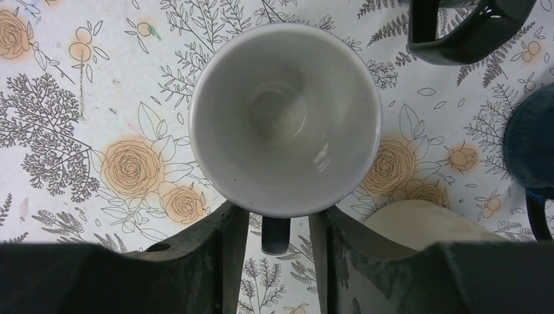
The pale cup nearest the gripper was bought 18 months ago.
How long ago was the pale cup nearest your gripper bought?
18 months ago
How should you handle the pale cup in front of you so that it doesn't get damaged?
Grip its handle gently; avoid knocking it.
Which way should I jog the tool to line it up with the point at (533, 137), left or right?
Right.
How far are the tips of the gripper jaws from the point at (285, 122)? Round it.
Approximately 4 centimetres.
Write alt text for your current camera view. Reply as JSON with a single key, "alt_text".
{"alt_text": "A robot gripper's two dark fingers at the handle of a pale cup, above a floral-patterned cloth with other dark and light crockery nearby."}
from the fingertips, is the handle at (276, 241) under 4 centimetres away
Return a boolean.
True
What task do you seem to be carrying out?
Grasping a cup by its handle
